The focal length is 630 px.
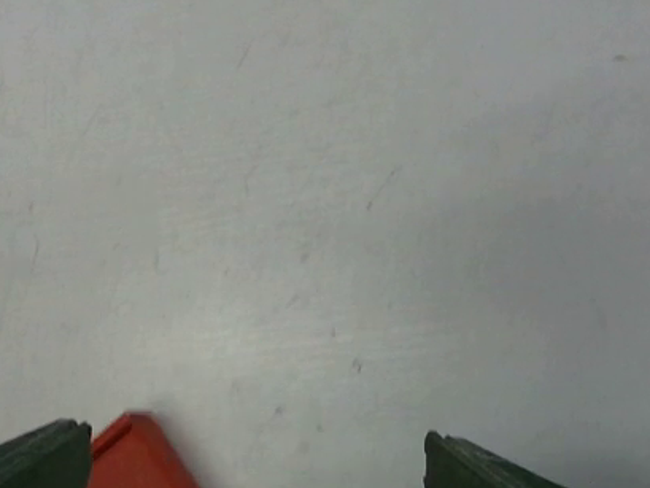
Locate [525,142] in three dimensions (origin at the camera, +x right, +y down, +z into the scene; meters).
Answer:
(0.084, -0.044, 0.273)

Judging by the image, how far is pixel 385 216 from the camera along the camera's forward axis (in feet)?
0.905

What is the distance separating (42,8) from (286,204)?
19.4 cm

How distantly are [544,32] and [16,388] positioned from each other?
29.3 centimetres

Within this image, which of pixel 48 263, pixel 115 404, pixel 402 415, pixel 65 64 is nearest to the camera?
pixel 402 415

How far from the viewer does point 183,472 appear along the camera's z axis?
0.263 metres

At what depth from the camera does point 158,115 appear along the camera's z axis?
30.7 cm

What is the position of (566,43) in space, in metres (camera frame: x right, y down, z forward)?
(0.105, -0.088, 0.280)

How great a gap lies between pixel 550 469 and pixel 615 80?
16.0cm

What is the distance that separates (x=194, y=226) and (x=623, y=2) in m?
0.215

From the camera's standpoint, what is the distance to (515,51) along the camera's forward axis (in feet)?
0.929

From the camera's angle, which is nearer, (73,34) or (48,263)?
(48,263)

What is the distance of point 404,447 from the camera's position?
0.254 meters

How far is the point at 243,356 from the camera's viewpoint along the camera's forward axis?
272 mm

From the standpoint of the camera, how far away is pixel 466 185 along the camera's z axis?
27.3 cm

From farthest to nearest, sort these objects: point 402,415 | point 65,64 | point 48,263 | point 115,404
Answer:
1. point 65,64
2. point 48,263
3. point 115,404
4. point 402,415

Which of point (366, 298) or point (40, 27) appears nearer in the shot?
point (366, 298)

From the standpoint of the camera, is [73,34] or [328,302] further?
[73,34]

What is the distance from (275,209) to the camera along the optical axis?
285 millimetres

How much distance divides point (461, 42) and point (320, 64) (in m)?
0.066

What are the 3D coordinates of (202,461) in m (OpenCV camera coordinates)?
(-0.052, 0.091, 0.265)

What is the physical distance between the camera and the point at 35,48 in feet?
1.086

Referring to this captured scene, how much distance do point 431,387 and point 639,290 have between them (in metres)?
0.087
